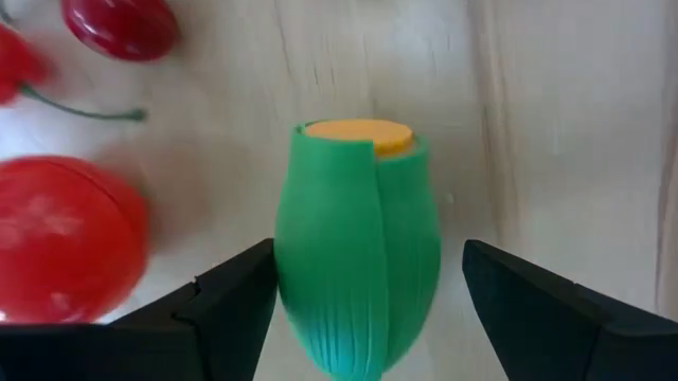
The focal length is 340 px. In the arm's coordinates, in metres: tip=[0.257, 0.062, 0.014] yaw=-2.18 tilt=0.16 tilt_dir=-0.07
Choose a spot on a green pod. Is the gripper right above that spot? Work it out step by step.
Green pod: pixel (356, 222)
Going straight down, the gripper lands at: (373, 253)
Offset right in the picture ≈ -0.005 m
Offset up in the picture ≈ 0.018 m
Picture right, in the arm's axes = (cos(yaw), sin(yaw)) = (cos(-2.18), sin(-2.18)) = (-0.572, -0.820)
Picture up, in the arm's axes = (-sin(yaw), cos(yaw)) = (0.820, -0.572)
Move = offset right × picture right + offset up × picture up = -0.005 × (-0.572, -0.820) + 0.018 × (0.820, -0.572) = (0.018, -0.006) m
New position = tip + move = (0.257, 0.062) + (0.018, -0.006) = (0.275, 0.056) m
Length of the move = √(0.018² + (-0.006)²) = 0.019 m
Lined up (within 0.02 m)? 0.019 < 0.02, so yes
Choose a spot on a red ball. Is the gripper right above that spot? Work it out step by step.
Red ball: pixel (74, 215)
Going straight down, the gripper lands at: (373, 253)
Offset right in the picture ≈ -0.083 m
Offset up in the picture ≈ 0.016 m
Picture right, in the arm's axes = (cos(yaw), sin(yaw)) = (cos(-2.18), sin(-2.18)) = (-0.572, -0.820)
Picture up, in the arm's axes = (-sin(yaw), cos(yaw)) = (0.820, -0.572)
Move = offset right × picture right + offset up × picture up = -0.083 × (-0.572, -0.820) + 0.016 × (0.820, -0.572) = (0.061, 0.059) m
New position = tip + move = (0.257, 0.062) + (0.061, 0.059) = (0.318, 0.121) m
Length of the move = √(0.061² + 0.059²) = 0.085 m
Lined up (within 0.02 m)? 0.085 ≥ 0.02, so no
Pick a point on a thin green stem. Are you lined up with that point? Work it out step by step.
Thin green stem: pixel (135, 115)
Going straight down, the gripper lands at: (373, 253)
Offset right in the picture ≈ -0.082 m
Offset up in the picture ≈ 0.044 m
Picture right, in the arm's axes = (cos(yaw), sin(yaw)) = (cos(-2.18), sin(-2.18)) = (-0.572, -0.820)
Picture up, in the arm's axes = (-sin(yaw), cos(yaw)) = (0.820, -0.572)
Move = offset right × picture right + offset up × picture up = -0.082 × (-0.572, -0.820) + 0.044 × (0.820, -0.572) = (0.083, 0.042) m
New position = tip + move = (0.257, 0.062) + (0.083, 0.042) = (0.340, 0.104) m
Length of the move = √(0.083² + 0.042²) = 0.093 m
Lined up (within 0.02 m)? 0.093 ≥ 0.02, so no
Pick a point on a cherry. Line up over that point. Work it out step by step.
Cherry: pixel (128, 28)
Going straight down, the gripper lands at: (373, 253)
Offset right in the picture ≈ -0.067 m
Offset up in the picture ≈ 0.067 m
Picture right, in the arm's axes = (cos(yaw), sin(yaw)) = (cos(-2.18), sin(-2.18)) = (-0.572, -0.820)
Picture up, in the arm's axes = (-sin(yaw), cos(yaw)) = (0.820, -0.572)
Move = offset right × picture right + offset up × picture up = -0.067 × (-0.572, -0.820) + 0.067 × (0.820, -0.572) = (0.093, 0.017) m
New position = tip + move = (0.257, 0.062) + (0.093, 0.017) = (0.350, 0.079) m
Length of the move = √(0.093² + 0.017²) = 0.095 m
Lined up already (within 0.02 m)? 0.095 ≥ 0.02, so no
